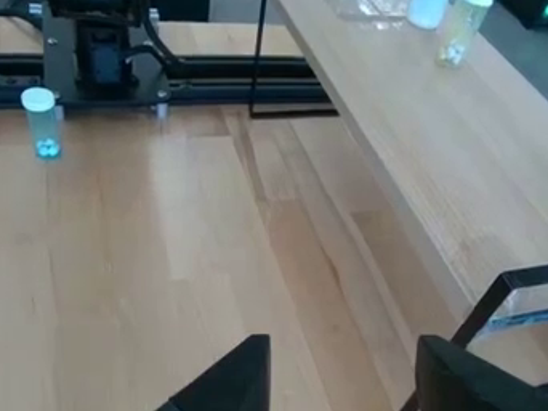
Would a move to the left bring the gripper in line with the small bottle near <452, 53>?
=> No.
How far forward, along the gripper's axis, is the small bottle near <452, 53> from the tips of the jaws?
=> 15.8 in.
